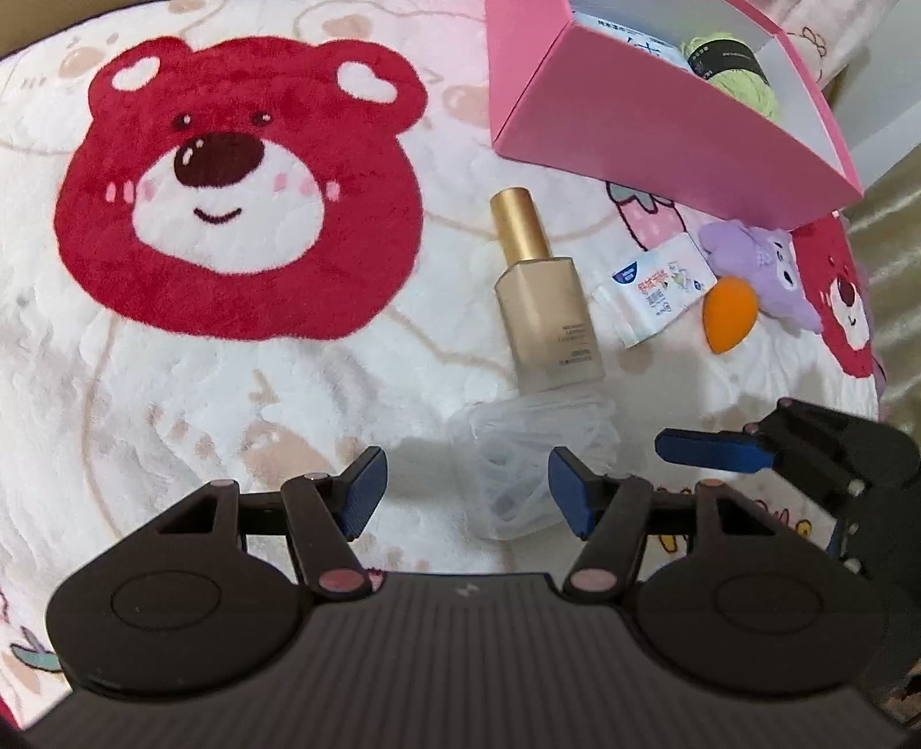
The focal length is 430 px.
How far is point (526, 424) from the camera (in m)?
0.18
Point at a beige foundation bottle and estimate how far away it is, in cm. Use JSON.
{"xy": [541, 300], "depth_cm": 19.7}
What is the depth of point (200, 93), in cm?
18.6
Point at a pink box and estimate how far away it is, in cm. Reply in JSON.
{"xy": [577, 99], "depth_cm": 17.8}
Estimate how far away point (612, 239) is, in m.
0.25
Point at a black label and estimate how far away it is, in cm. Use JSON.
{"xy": [711, 58], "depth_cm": 25.9}
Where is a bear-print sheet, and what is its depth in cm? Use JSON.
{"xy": [177, 154], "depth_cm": 17.7}
